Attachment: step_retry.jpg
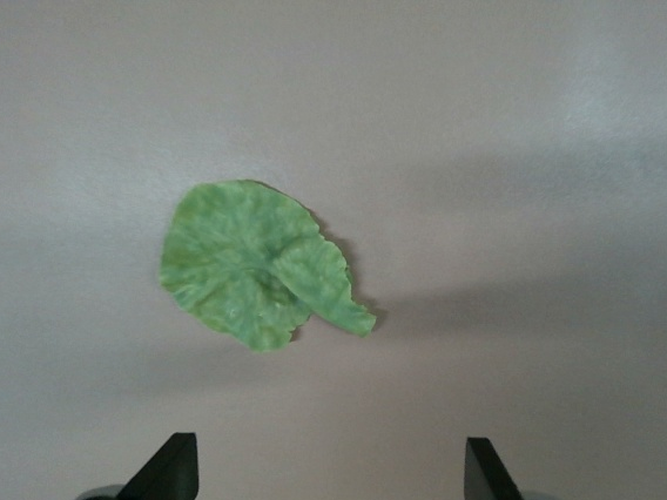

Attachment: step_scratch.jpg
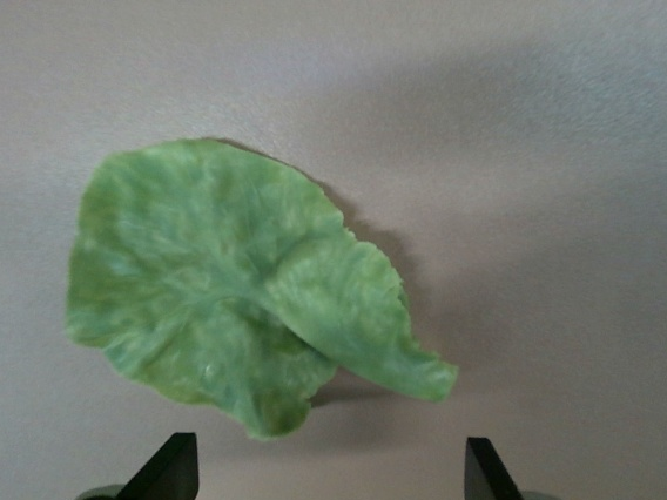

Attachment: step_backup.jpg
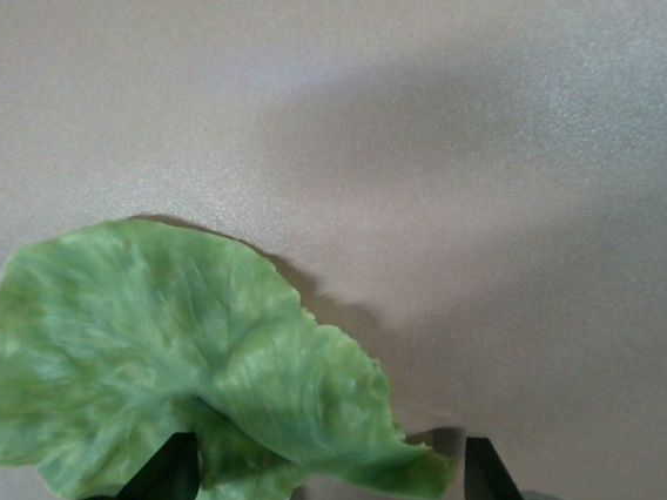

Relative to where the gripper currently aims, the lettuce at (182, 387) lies 2 inches left and 1 inch up.
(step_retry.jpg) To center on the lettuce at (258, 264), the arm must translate left.
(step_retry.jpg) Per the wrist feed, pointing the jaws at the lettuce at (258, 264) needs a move up.
